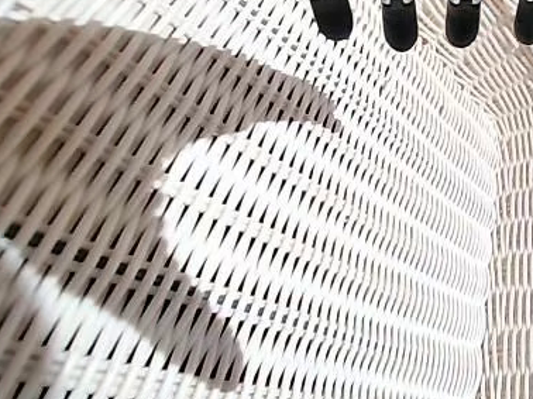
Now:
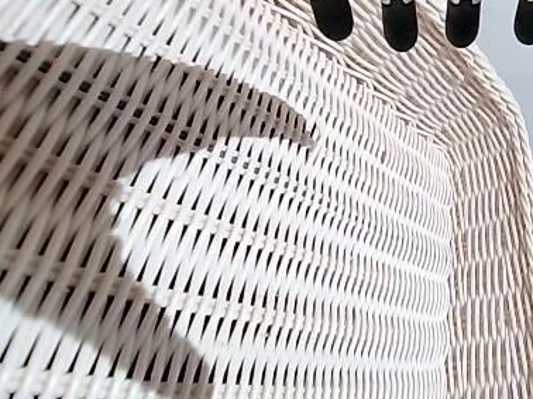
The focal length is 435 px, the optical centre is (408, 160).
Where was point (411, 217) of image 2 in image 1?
[462, 169]
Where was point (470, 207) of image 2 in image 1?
[515, 172]
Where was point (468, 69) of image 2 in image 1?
hidden
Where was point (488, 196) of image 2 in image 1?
out of view
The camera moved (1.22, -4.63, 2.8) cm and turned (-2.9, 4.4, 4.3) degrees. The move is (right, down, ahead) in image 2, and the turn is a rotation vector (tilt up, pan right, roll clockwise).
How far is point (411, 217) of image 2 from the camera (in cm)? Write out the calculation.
Same point in image 1: (462, 169)
Lens distortion: small
With the camera's turn undone = (462, 169) rotated by (2.9, -4.4, -4.3) degrees = (428, 144)
Shift in y = 144 - 217 = -73 px
Pixels from centre = 144 - 160 = -16 px
Depth = (focal length · move down - pixels from centre · move ahead) / shift = (435 · (-4.63) - (-16) · 2.8) / (-73) = (-2014.05 - (-44.8)) / (-73) = -1969.25 / (-73) = 27.0 cm
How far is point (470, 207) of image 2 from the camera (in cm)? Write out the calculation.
Same point in image 1: (515, 172)
Lens distortion: small
With the camera's turn undone = (515, 172) rotated by (2.9, -4.4, -4.3) degrees = (480, 143)
Shift in y = 143 - 207 = -64 px
Pixels from centre = 143 - 160 = -17 px
Depth = (focal length · move down - pixels from centre · move ahead) / shift = (435 · (-4.63) - (-17) · 2.8) / (-64) = (-2014.05 - (-47.6)) / (-64) = -1966.45 / (-64) = 30.7 cm
